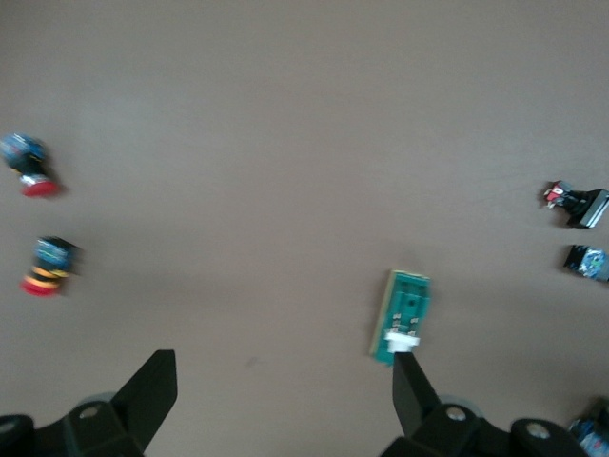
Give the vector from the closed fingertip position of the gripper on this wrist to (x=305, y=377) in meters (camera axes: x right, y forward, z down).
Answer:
(0.008, 0.345, 0.138)

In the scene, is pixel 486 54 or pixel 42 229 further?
pixel 42 229

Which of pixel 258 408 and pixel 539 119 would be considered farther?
pixel 258 408

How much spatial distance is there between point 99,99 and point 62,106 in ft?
0.170

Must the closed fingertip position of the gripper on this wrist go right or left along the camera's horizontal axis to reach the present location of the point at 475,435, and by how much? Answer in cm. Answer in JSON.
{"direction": "right", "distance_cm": 5.5}

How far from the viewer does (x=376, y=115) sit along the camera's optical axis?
0.474 metres

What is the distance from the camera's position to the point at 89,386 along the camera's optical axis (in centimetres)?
52.2

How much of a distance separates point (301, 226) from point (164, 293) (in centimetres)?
21.1

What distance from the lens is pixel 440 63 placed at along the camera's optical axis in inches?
18.30

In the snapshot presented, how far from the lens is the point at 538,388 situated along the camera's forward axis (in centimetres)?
50.0

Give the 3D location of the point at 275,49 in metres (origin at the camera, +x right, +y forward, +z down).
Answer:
(-0.041, 0.470, -0.235)

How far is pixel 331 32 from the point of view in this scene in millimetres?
466

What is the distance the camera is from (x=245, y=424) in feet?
1.702

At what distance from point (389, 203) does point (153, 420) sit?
0.404m

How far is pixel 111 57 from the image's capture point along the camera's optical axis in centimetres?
47.9

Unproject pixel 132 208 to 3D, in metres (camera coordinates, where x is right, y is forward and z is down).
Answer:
(-0.236, 0.496, -0.033)

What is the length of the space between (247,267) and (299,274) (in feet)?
0.230

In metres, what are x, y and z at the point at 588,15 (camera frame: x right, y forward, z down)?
(0.347, 0.454, -0.268)

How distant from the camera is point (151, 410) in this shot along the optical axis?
129 millimetres

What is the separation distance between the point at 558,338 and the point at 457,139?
301mm

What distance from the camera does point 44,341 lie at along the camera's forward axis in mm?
518

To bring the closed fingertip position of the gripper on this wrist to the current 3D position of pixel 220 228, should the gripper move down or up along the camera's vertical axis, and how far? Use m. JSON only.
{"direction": "up", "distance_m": 0.067}

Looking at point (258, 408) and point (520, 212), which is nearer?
point (520, 212)

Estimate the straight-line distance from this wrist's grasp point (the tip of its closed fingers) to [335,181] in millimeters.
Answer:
348

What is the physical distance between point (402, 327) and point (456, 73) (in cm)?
32.7
